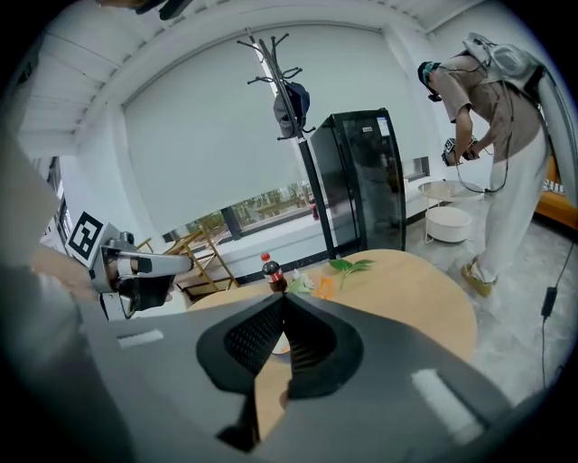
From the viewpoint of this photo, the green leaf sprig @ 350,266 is 433 millimetres away.
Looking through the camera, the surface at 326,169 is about 826 millimetres away.
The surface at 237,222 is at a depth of 1347 millimetres.
